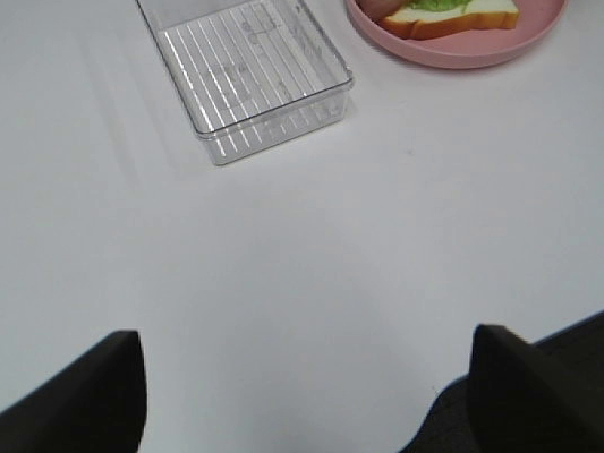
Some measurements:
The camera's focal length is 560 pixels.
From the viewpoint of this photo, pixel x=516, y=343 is 10.7 centimeters away.
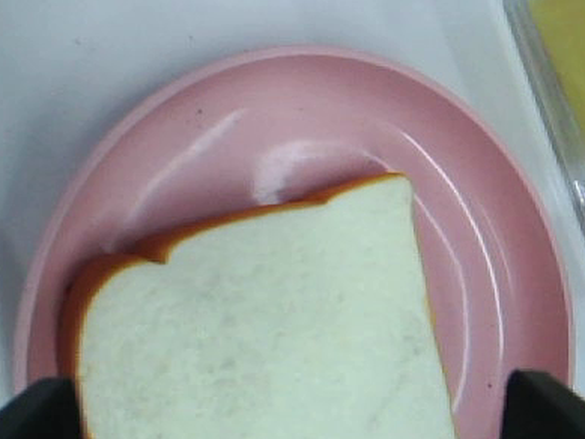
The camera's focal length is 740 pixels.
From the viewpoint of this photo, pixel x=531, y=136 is 33.3 centimeters away.
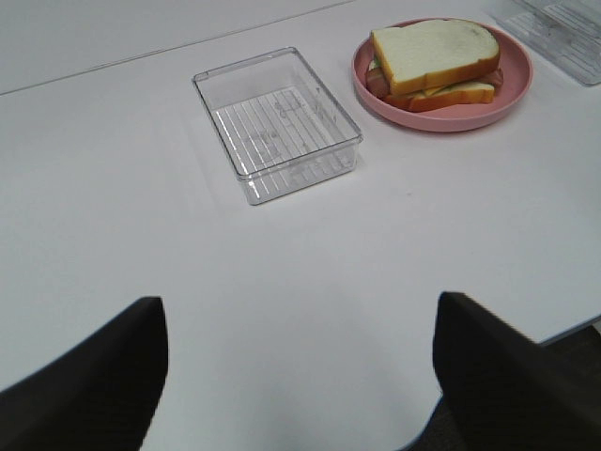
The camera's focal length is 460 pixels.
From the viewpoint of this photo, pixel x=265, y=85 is 59.0 centimeters away.
